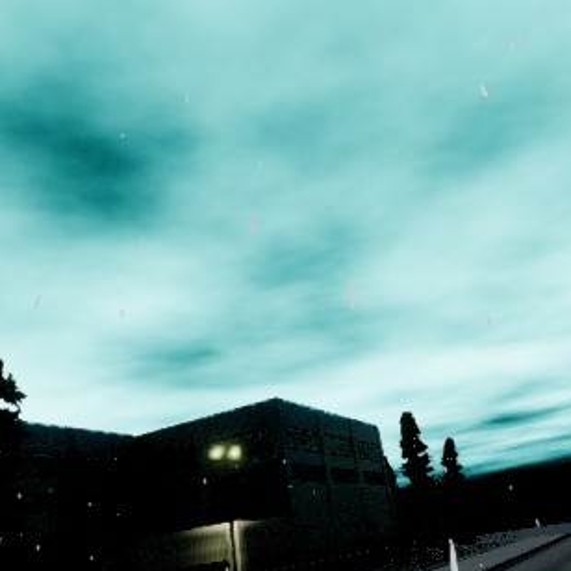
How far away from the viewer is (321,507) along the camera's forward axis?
53.6 metres

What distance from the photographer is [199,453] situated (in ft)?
178

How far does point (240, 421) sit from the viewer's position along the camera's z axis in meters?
53.5

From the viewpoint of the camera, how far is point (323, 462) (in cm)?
5661

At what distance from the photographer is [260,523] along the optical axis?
44313 mm

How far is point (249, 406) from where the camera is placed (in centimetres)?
5348

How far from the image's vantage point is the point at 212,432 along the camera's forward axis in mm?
54609

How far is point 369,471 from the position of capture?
6613 cm
